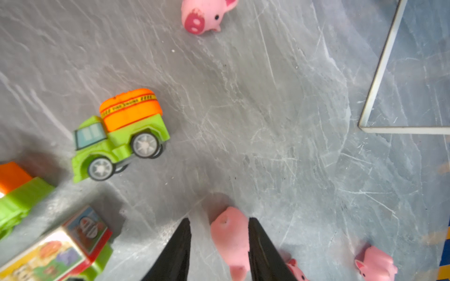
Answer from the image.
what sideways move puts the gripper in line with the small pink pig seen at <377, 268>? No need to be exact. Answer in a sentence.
The sideways correction needed to align the end effector with the small pink pig seen at <377, 268> is 18 cm right.
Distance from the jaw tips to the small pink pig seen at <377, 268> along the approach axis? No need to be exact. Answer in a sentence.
Looking down the gripper's axis, the fingertips are behind the small pink pig seen at <377, 268> by 4 cm.
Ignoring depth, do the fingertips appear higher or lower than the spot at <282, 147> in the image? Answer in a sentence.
In the image, the fingertips appear lower than the spot at <282, 147>.
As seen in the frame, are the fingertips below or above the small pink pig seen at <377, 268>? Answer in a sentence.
In the frame, the fingertips are above the small pink pig seen at <377, 268>.
